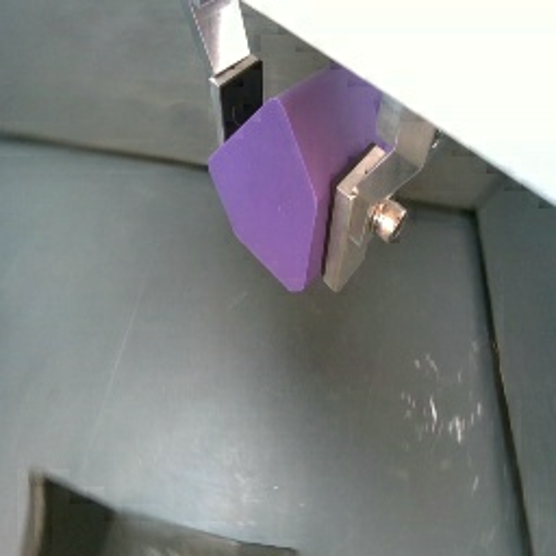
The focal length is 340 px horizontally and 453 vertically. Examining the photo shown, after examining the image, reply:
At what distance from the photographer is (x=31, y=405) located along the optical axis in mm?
217

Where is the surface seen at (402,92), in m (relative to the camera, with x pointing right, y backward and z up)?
(0.024, -0.061, 0.025)

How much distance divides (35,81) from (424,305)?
0.368m

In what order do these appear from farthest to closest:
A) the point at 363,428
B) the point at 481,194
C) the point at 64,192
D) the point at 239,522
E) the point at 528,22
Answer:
1. the point at 64,192
2. the point at 481,194
3. the point at 363,428
4. the point at 239,522
5. the point at 528,22

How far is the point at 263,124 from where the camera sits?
0.363 ft

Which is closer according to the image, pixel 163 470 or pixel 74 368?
pixel 163 470

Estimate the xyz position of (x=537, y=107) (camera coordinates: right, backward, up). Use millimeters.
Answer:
(38, -48, 18)

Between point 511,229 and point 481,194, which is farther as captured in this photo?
point 481,194

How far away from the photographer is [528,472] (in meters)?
0.183

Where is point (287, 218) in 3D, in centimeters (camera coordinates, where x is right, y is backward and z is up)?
(0.6, -11.8, 1.6)

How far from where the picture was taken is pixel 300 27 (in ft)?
0.246

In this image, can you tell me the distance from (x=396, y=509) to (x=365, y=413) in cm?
4.2

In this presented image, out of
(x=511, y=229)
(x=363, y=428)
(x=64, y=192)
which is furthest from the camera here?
(x=64, y=192)

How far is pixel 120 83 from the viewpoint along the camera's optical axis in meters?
0.298

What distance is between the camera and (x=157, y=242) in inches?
10.76

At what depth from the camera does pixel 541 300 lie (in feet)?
0.690

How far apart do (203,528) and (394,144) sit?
17.7cm

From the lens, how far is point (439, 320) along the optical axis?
23.9 cm

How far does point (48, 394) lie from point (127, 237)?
0.103m

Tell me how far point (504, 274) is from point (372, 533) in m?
0.159

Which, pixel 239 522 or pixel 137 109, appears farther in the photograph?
pixel 137 109

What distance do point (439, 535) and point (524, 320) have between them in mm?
113

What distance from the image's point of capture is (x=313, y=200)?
104mm
